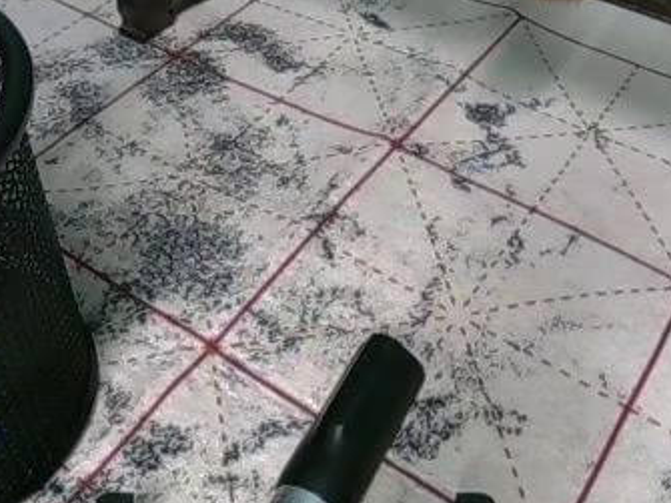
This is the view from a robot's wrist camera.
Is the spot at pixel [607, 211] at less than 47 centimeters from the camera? yes
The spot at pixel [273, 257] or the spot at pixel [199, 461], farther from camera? The spot at pixel [273, 257] is farther.
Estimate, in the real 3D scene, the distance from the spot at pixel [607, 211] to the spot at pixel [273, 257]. I get 10.9 centimeters.
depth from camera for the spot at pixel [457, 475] 19.8 centimeters.
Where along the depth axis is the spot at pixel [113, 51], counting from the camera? Estimated at 30.9 centimeters.
